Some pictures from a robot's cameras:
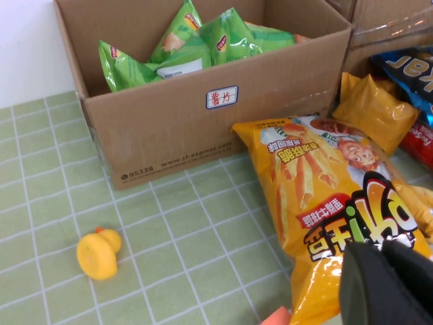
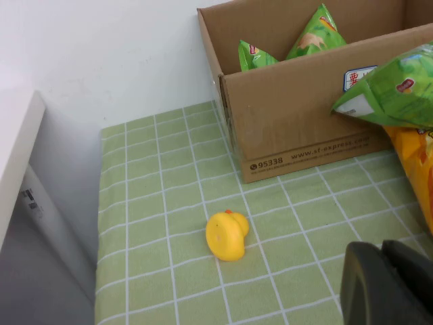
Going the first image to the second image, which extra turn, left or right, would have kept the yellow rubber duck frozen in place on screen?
right
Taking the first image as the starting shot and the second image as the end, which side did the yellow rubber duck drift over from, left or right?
left
